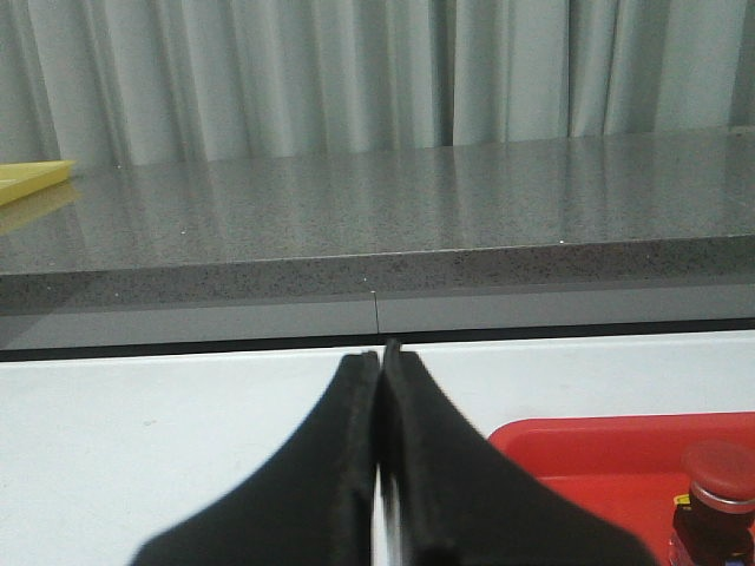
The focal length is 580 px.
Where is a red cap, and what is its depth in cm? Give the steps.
Position in the image: (720, 466)
Edge pixels: (718, 440), (718, 509)
Apparent span = 509 − 440 = 69 px
True span ≈ 3.3 cm
Distance = focal length × true span / apparent span = 580 × 3.3 / 69 = 27.7 cm
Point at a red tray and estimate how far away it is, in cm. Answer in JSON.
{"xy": [615, 465], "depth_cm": 37.8}
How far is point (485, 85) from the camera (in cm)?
109.5
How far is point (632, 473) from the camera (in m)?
0.377
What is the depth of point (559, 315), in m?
0.564
